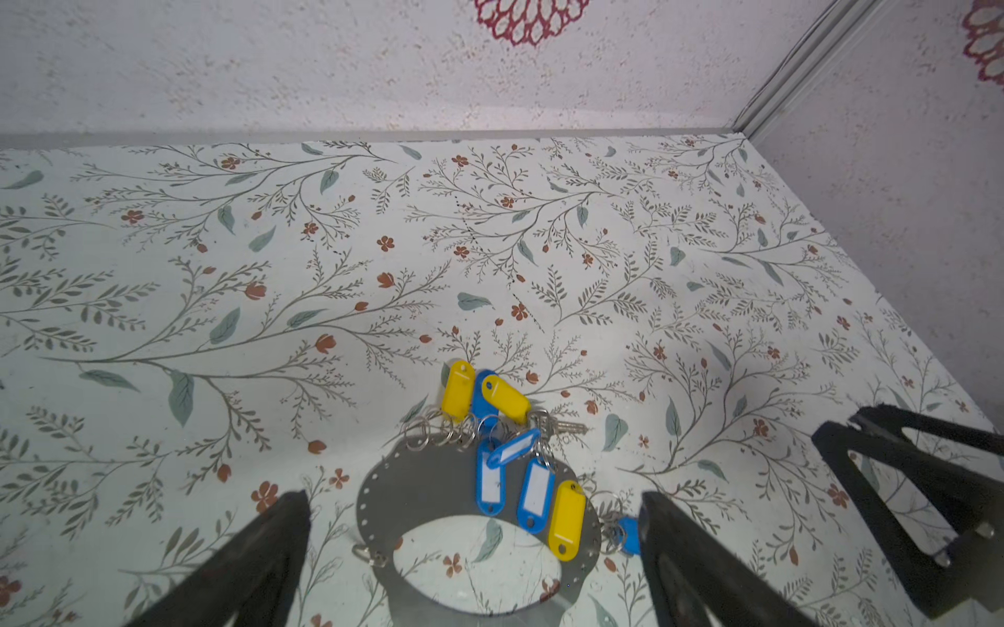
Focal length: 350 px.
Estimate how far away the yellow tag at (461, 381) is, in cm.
27.0
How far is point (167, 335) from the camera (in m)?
0.264
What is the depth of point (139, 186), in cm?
31.8
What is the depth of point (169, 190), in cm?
32.2
